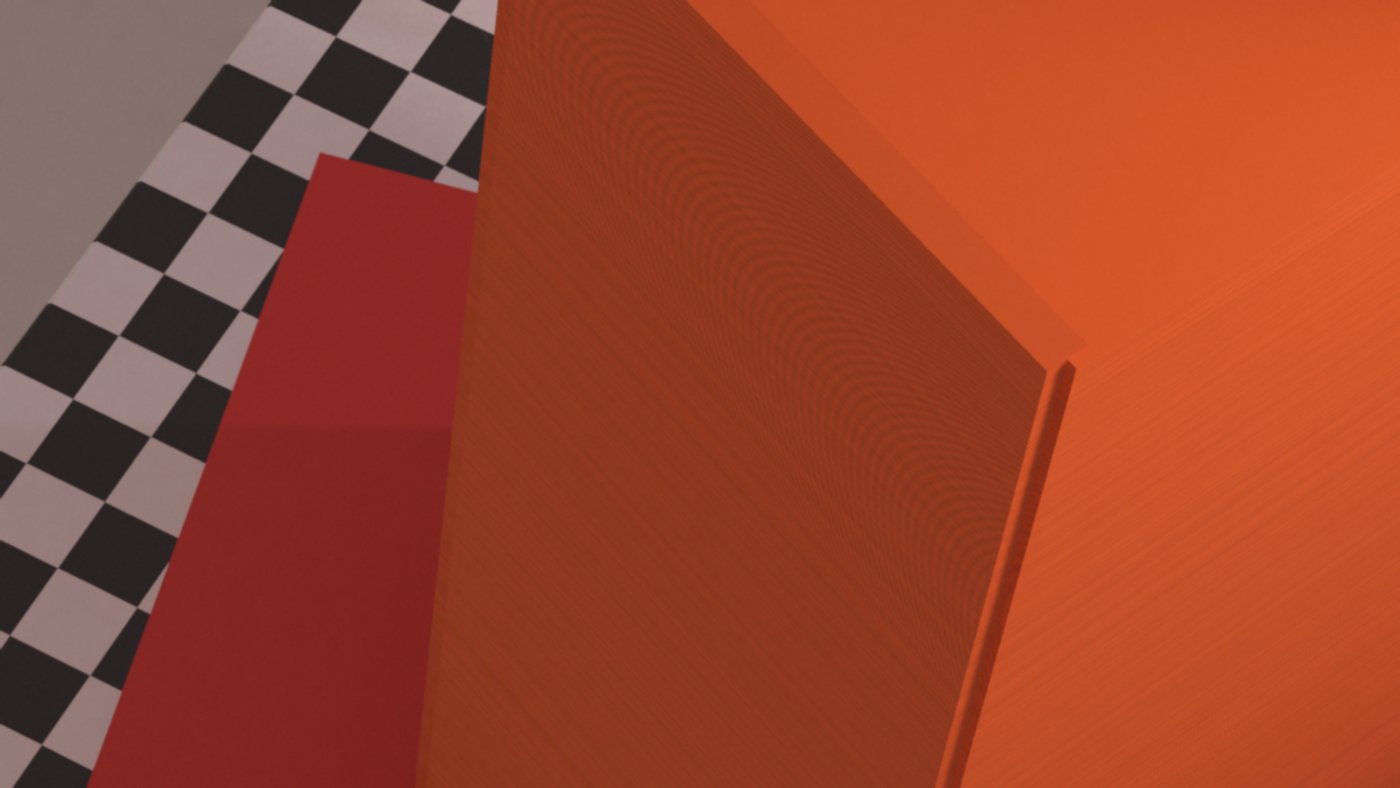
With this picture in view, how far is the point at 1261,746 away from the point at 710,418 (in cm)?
26.9

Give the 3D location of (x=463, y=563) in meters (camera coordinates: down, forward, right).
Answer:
(0.055, 1.673, -0.076)

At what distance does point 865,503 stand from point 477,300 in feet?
0.67

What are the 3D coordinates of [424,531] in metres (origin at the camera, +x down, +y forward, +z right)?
(0.051, 1.926, -0.102)

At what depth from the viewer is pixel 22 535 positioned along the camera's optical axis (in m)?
1.91

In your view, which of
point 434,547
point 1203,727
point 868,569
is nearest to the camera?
point 868,569

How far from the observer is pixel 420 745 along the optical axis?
1809 millimetres

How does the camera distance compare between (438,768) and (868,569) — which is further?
(438,768)

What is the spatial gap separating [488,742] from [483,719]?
11 millimetres

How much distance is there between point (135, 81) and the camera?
2.93 meters

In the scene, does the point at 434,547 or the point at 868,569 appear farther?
the point at 434,547

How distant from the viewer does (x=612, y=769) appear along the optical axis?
65.32 inches

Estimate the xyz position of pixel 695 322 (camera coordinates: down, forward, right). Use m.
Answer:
(-0.020, 1.450, -0.001)

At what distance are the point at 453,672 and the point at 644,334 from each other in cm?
27.8

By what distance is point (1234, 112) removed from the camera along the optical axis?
4.452ft

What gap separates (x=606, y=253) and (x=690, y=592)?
0.404ft

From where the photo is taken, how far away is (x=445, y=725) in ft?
5.77

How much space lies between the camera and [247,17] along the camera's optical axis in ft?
9.71

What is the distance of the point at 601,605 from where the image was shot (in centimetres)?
160.1

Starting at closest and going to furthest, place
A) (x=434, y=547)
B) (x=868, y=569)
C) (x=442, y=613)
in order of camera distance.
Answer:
(x=868, y=569), (x=442, y=613), (x=434, y=547)

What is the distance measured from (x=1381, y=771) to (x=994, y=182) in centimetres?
49.0

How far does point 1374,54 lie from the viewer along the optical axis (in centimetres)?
137.3

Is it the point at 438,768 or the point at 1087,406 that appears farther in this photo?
the point at 438,768
